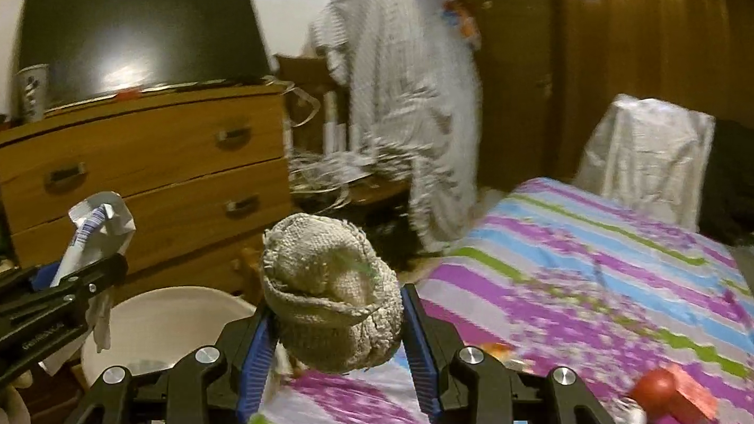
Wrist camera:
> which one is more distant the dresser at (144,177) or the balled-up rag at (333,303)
dresser
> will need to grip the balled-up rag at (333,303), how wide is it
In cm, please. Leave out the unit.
4.5
